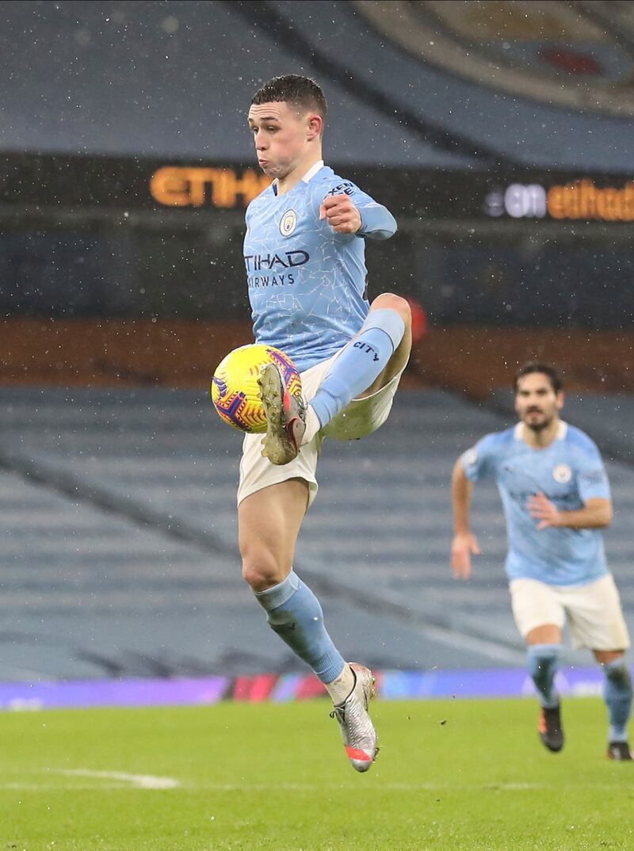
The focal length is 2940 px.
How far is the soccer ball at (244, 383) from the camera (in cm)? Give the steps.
Endpoints: (210, 388), (301, 388)
Real size ≈ 28.1 cm
Size in the image = 301 − 210 = 91 px
Depth = focal length × real size / size in the image = 2940 × 28.1 / 91 = 907.8 cm
